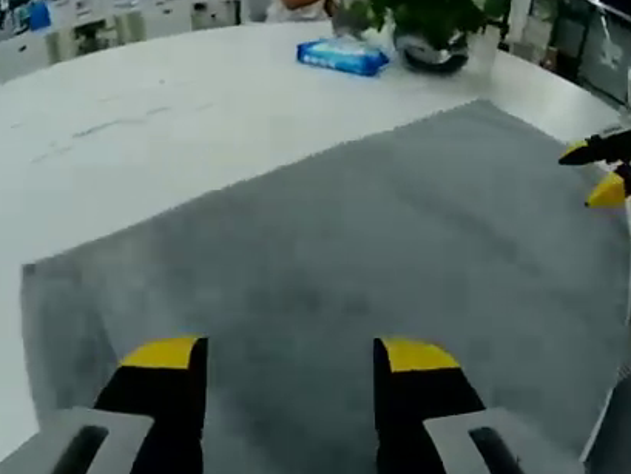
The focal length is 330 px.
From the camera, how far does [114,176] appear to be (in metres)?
0.272

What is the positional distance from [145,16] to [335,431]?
270.4 centimetres

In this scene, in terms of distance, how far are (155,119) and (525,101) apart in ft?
2.536

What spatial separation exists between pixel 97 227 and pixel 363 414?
0.235m

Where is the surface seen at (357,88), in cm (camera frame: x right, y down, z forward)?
(7.2, -24.0, 49.5)

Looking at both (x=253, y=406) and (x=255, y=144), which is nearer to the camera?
(x=253, y=406)

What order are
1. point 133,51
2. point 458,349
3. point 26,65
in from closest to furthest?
point 458,349 → point 133,51 → point 26,65

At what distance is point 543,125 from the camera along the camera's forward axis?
20.13 inches

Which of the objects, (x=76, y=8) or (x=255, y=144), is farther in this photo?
(x=76, y=8)

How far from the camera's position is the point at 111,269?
7.75 inches

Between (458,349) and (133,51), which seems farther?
(133,51)

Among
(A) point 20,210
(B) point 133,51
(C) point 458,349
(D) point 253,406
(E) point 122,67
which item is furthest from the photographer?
(B) point 133,51

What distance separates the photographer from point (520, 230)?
10.62 inches

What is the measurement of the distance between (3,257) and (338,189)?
306mm

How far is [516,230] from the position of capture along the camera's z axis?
0.269 m

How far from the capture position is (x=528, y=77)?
0.855 meters

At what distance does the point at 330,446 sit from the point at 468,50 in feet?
2.424

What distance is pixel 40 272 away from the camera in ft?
0.596

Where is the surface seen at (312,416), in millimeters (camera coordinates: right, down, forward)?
(0, 92, 150)

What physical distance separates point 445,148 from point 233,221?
0.269m

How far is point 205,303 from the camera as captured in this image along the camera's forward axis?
0.190 metres

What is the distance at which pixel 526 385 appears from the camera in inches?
6.40

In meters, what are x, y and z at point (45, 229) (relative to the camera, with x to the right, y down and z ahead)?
(-0.231, 0.000, 0.212)
